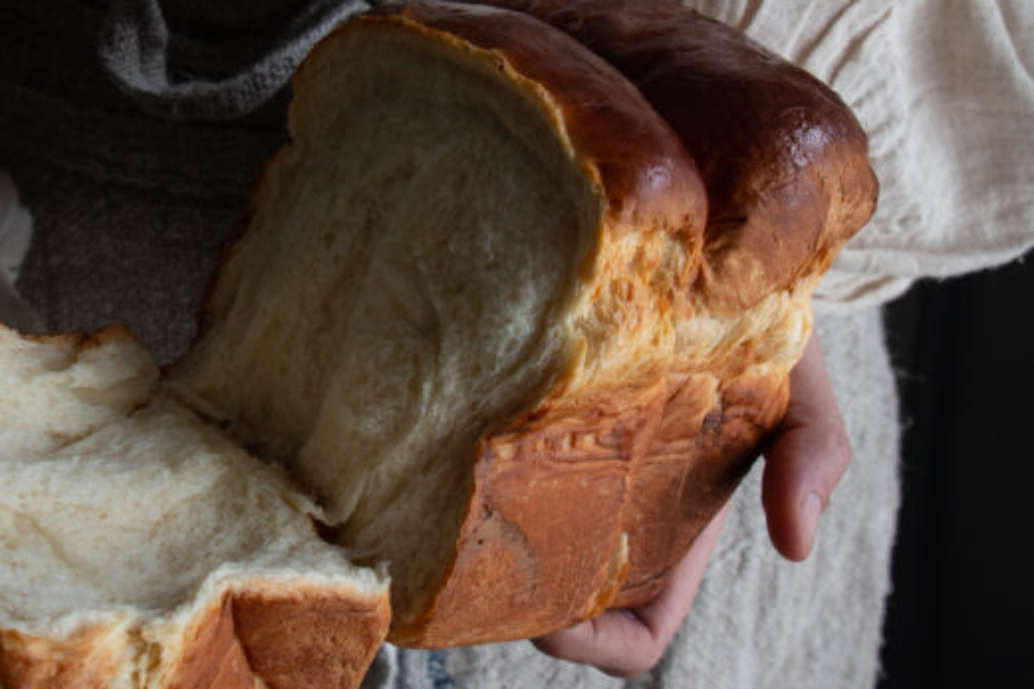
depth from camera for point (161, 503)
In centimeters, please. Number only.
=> 46.3
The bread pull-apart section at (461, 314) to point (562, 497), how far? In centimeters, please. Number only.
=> 4.9
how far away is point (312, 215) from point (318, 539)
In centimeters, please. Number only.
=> 8.5
